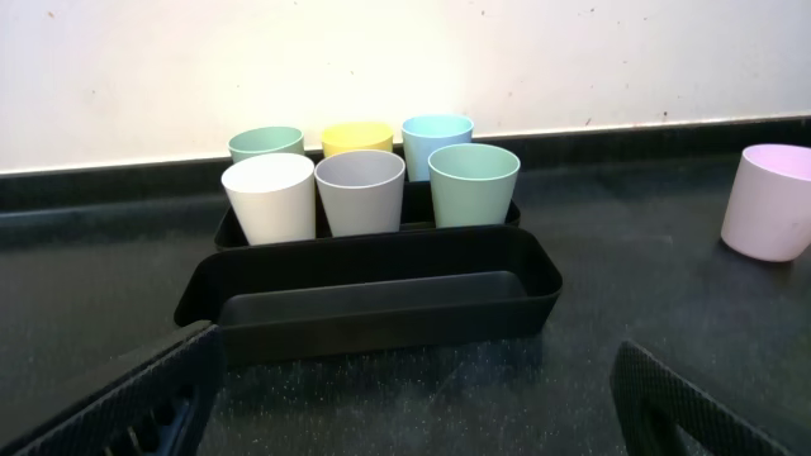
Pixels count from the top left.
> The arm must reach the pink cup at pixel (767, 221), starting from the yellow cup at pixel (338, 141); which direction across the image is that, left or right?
right
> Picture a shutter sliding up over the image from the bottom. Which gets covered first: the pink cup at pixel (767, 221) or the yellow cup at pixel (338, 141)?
the pink cup
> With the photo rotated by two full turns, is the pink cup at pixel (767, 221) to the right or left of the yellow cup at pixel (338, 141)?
right
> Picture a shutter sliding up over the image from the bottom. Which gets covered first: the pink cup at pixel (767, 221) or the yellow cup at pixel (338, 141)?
the pink cup
